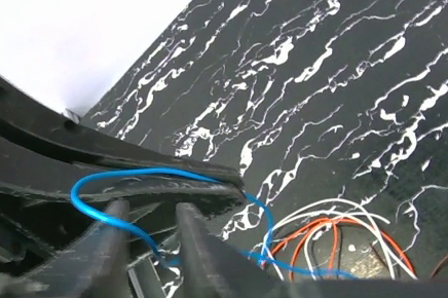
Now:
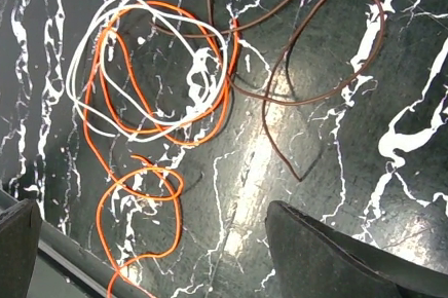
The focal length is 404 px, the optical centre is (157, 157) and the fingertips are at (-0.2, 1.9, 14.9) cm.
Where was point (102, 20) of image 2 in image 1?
[326, 208]
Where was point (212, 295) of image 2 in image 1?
out of view
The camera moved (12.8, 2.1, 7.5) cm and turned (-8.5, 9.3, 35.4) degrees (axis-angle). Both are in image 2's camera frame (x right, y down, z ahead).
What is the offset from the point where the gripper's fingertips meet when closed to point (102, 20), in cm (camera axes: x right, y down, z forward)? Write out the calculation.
Same point in image 1: (326, 208)
Lens distortion: small
With the camera's turn undone = (326, 208) rotated by (8.5, -9.3, -35.4) degrees = (239, 67)
Parallax in x = 239 - 102 = 137 px
Pixels from centre = 239 - 157 = 82 px
Depth = (focal length * move right - pixels from centre * move ahead) / parallax = (404 * 12.8 - 82 * 7.5) / 137 = (5171.2 - 615) / 137 = 4556.2 / 137 = 33.3 cm
Right of the camera = (x - centre x) * depth / focal length = (102 - 157) * 33.3 / 404 = -4.5 cm
Down from the camera = (y - centre y) * depth / focal length = (20 - 157) * 33.3 / 404 = -11.3 cm
From the fingertips = (right, down, depth) - fingertips = (-4.5, -11.3, 33.3) - (-0.2, 1.9, 14.9) = (-4.3, -13.2, 18.4) cm
If I closed now, would that point be between the fingertips? no
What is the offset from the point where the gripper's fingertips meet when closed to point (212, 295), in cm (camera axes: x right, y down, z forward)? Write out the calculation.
Same point in image 1: out of view, so can't triangulate
Estimated depth ~ 29.7 cm
Right of the camera = (x - centre x) * depth / focal length = (212 - 157) * 29.7 / 404 = 4.0 cm
Down from the camera = (y - centre y) * depth / focal length = (295 - 157) * 29.7 / 404 = 10.1 cm
From the fingertips = (right, down, depth) - fingertips = (4.0, 10.1, 29.7) - (-0.2, 1.9, 14.9) = (4.2, 8.2, 14.8) cm
If I closed now, would that point be between the fingertips? no
